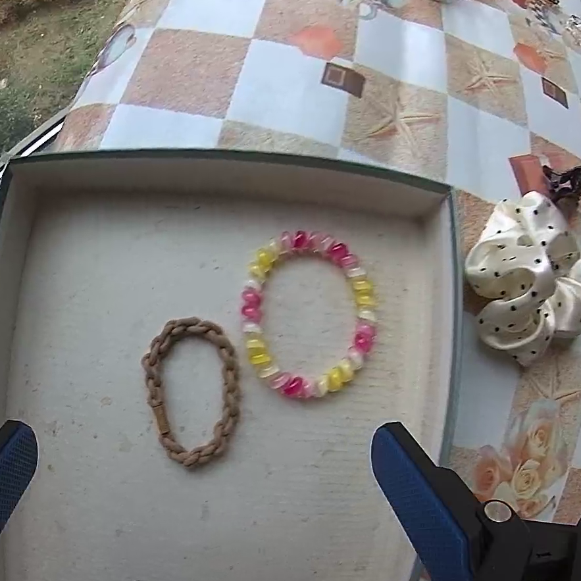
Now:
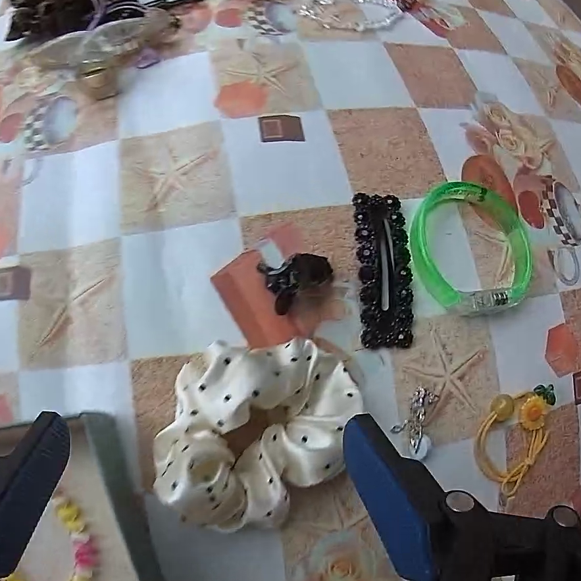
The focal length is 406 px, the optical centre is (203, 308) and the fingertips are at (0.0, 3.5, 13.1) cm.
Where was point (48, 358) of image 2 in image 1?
[371, 149]
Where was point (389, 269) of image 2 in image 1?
out of view
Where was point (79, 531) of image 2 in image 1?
[371, 310]
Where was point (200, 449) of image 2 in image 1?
[525, 259]
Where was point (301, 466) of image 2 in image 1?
[567, 310]
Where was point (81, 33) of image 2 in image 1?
out of view
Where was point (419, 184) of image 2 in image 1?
out of view
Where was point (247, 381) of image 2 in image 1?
[560, 224]
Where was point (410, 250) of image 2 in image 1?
out of view
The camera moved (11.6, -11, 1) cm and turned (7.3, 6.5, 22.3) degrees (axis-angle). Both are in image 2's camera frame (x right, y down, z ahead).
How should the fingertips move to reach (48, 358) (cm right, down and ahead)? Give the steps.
Same point in image 1: (371, 149)
Lens distortion: too large to triangulate
Depth by eye ~ 20.2 cm
Right of the camera ~ -8.2 cm
Down from the camera ~ 2.6 cm
From the fingertips = (right, down, depth) - fingertips = (-8.2, 2.6, 20.2) - (0.0, 3.5, 13.1) = (-8.2, -0.9, 7.1) cm
Is that point where the fingertips would close? no
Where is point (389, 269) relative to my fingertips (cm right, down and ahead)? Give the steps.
Same point in image 1: out of view, so can't triangulate
Depth by eye ~ 18.7 cm
Right of the camera ~ 9.3 cm
Down from the camera ~ -1.9 cm
From the fingertips = (right, down, depth) - fingertips = (9.3, -1.9, 18.7) - (0.0, 3.5, 13.1) = (9.3, -5.4, 5.6) cm
Is that point where the fingertips would close? no
